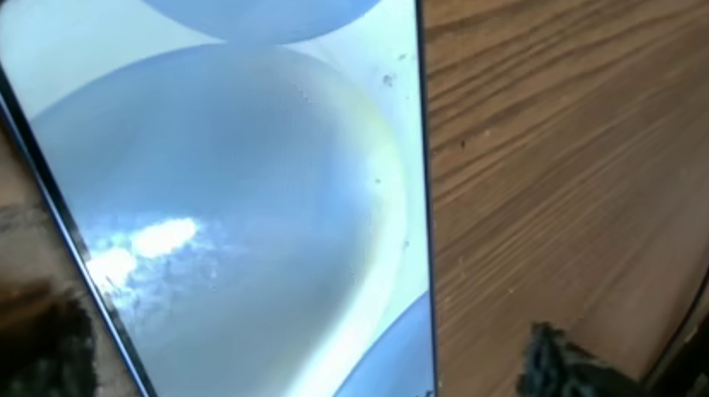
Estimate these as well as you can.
<question>Give me the range from the camera to the phone.
Options: 8.4 cm | 36.6 cm | 17.5 cm</question>
<answer>8.4 cm</answer>
<question>To line the hand up with the phone, how far left or right, and how far up or down?
Options: 1.6 cm to the left / 5.0 cm down | 1.6 cm to the left / 5.0 cm up</question>
<answer>1.6 cm to the left / 5.0 cm up</answer>
